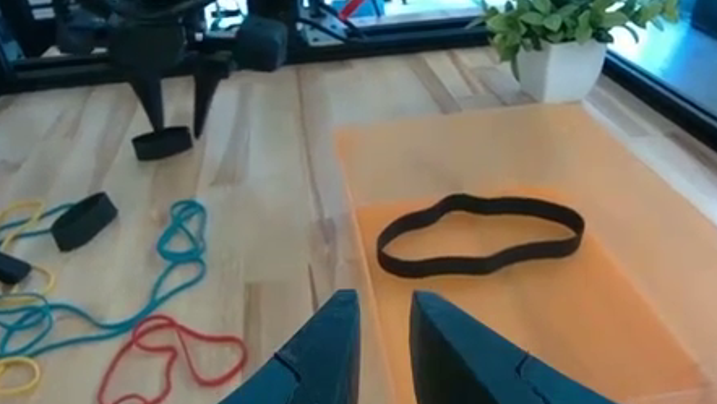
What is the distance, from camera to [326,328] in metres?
0.085

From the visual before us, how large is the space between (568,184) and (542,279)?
111 millimetres

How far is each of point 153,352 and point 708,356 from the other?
1.015 feet

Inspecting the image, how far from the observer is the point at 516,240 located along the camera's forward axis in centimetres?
37.5

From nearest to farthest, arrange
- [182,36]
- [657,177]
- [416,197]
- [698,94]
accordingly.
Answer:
[657,177]
[182,36]
[416,197]
[698,94]

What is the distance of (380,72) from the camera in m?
0.665

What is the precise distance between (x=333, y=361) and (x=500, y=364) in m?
0.023

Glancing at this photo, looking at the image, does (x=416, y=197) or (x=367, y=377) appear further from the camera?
(x=416, y=197)

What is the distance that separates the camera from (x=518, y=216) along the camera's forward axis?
40.0 centimetres

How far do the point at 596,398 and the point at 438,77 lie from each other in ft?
1.978

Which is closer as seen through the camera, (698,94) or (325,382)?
(325,382)

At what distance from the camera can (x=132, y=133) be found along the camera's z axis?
55.0 centimetres

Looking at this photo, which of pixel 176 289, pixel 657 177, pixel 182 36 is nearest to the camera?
pixel 657 177

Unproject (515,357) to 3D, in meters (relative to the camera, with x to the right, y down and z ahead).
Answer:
(0.022, 0.022, 0.076)

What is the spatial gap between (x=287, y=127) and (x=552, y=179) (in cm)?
26.1

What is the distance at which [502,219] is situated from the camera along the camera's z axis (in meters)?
0.397

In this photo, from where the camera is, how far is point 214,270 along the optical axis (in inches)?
14.33

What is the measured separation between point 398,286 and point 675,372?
0.160 m

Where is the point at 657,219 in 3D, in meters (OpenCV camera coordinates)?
(0.178, 0.011, 0.319)

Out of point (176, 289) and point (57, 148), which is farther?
point (57, 148)

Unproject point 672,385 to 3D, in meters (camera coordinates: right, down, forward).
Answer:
(0.163, 0.095, 0.273)

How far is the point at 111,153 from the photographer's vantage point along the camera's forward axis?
516mm

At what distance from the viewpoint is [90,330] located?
32.0 cm
